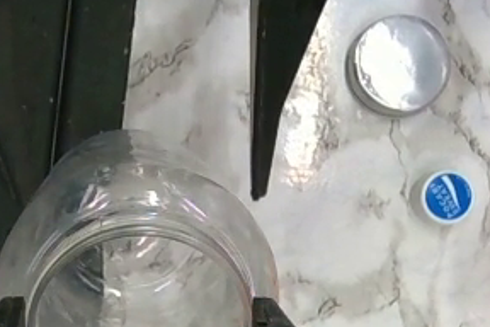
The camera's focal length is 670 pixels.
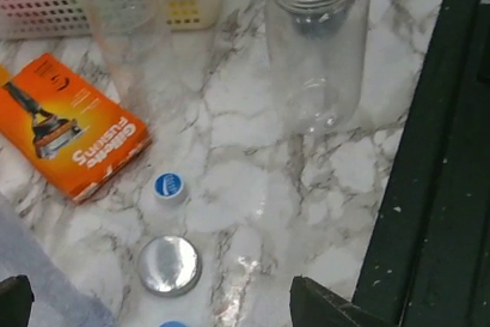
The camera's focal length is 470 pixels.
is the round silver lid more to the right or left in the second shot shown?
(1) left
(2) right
(1)
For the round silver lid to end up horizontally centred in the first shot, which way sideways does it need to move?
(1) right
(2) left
(2)
